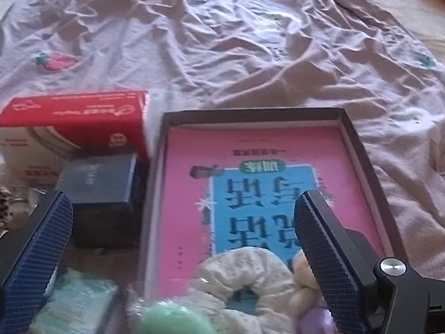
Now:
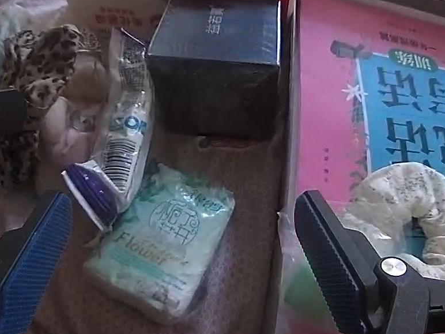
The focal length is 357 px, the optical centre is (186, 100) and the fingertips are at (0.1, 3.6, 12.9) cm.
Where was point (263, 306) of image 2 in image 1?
out of view
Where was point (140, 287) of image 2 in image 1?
out of view
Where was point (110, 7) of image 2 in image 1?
[33, 165]
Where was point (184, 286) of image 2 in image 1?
out of view
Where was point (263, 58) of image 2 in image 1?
[118, 198]
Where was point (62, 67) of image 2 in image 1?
[2, 215]
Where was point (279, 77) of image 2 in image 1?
[131, 209]
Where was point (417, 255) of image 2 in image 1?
[250, 310]
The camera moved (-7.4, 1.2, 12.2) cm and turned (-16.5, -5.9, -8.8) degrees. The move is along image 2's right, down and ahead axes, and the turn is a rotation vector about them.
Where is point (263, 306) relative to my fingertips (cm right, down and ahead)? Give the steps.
Same point in image 1: out of view, so can't triangulate
Depth: about 15.9 cm
Right of the camera: about 4.0 cm
Down from the camera: about 10.6 cm
Offset = (right, down, depth) - fingertips = (4.0, 10.6, 15.9) - (0.1, 3.6, 12.9) = (3.9, 7.0, 3.0) cm
Is that point where the fingertips would close? no
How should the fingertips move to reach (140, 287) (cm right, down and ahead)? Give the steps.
Same point in image 1: out of view, so can't triangulate
Depth: about 14.8 cm
Right of the camera: about -2.1 cm
Down from the camera: about 8.7 cm
Offset = (right, down, depth) - fingertips = (-2.1, 8.7, 14.8) - (0.1, 3.6, 12.9) = (-2.2, 5.1, 1.9) cm
Is that point where the fingertips would close? no
